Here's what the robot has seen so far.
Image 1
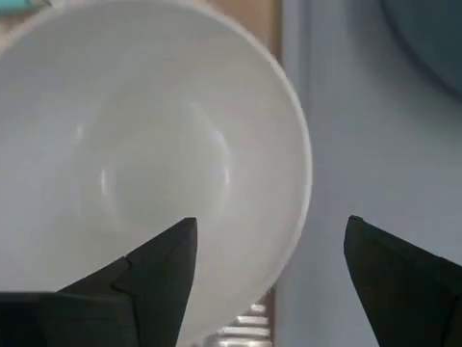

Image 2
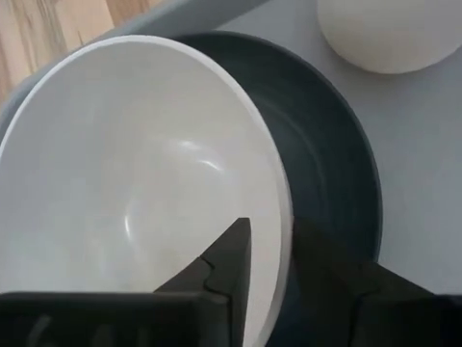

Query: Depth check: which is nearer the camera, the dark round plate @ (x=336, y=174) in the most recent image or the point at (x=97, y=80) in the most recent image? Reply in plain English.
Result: the point at (x=97, y=80) in the most recent image
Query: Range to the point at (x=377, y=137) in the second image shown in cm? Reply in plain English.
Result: It's about 17.4 centimeters away.
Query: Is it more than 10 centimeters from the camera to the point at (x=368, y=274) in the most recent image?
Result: No
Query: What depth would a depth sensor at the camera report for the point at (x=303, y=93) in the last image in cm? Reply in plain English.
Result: Maybe 16.6 centimeters.
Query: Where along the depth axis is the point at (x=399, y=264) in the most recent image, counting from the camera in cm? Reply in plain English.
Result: About 16.5 centimeters from the camera.
